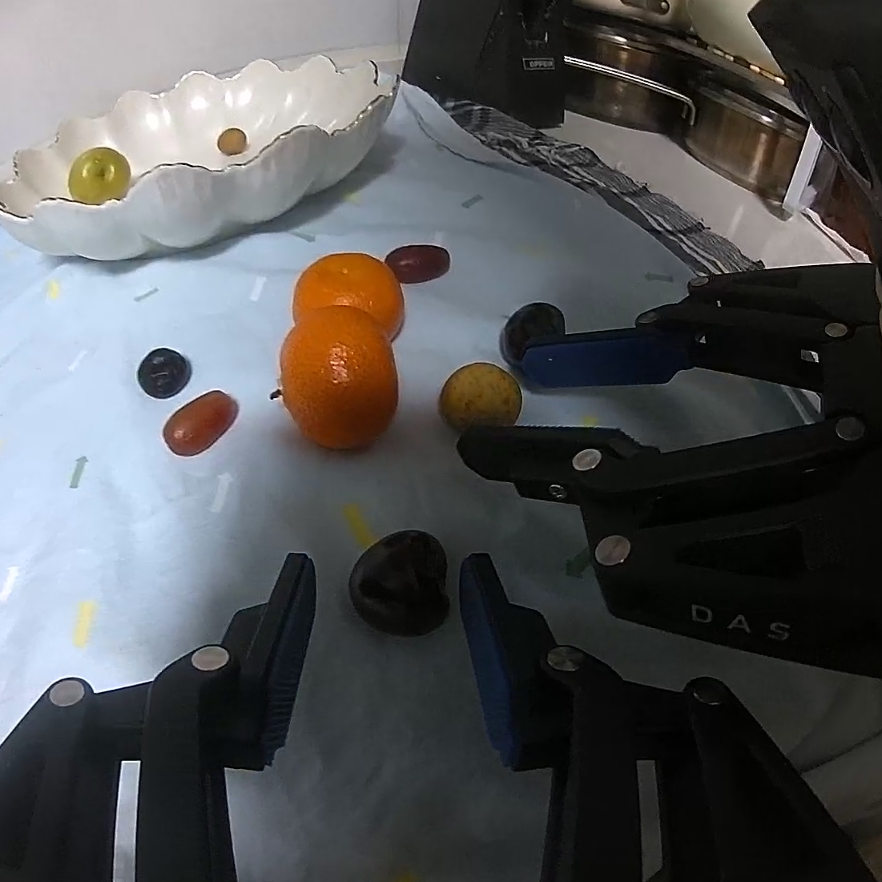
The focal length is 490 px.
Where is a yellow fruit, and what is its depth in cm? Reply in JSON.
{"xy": [481, 394], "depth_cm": 16.0}
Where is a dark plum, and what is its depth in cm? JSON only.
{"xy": [399, 581], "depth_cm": 12.3}
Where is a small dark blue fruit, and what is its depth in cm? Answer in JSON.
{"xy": [164, 372], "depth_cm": 18.3}
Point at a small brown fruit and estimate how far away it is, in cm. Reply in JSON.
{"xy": [231, 140], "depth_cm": 31.3}
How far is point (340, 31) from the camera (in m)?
0.382
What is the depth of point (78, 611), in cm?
13.2
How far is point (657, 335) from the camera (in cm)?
12.9
